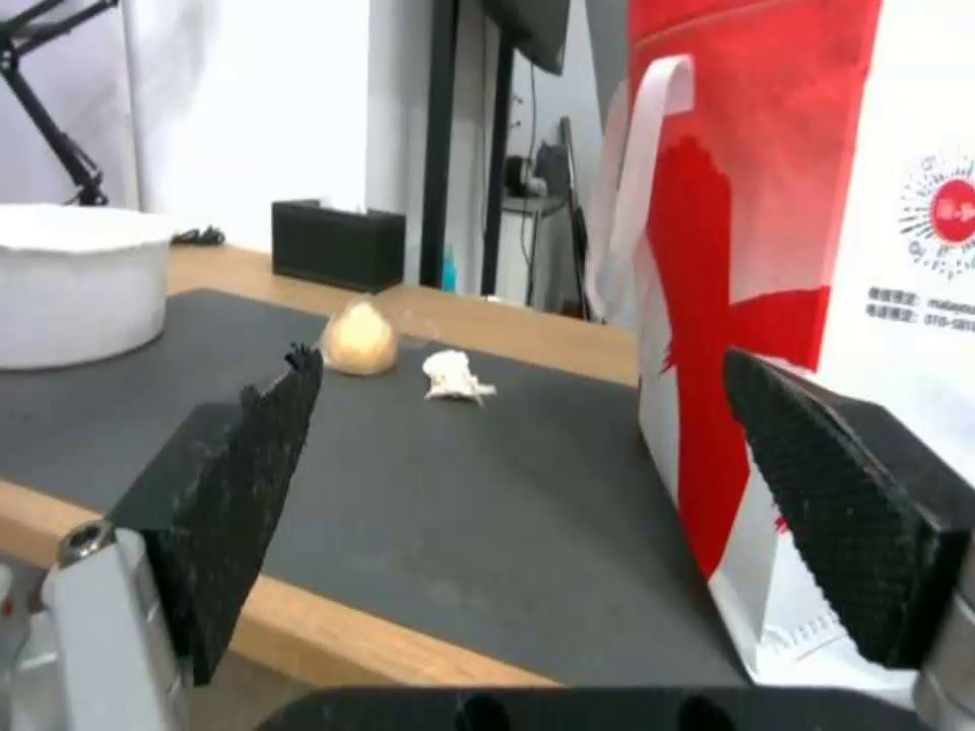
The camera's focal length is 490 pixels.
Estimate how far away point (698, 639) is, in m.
0.300
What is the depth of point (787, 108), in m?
0.230
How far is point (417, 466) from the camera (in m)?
0.418
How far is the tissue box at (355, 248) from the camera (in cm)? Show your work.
Actual size ~ 22.4 cm
Edge pixels: (273, 234), (403, 256)
Size in pixels = sqrt((403 - 273)**2 + (256 - 234)**2) = 132 px
Distance from the camera = focal length * actual size / size in pixels = 490 * 22.4 / 132 = 83.2 cm
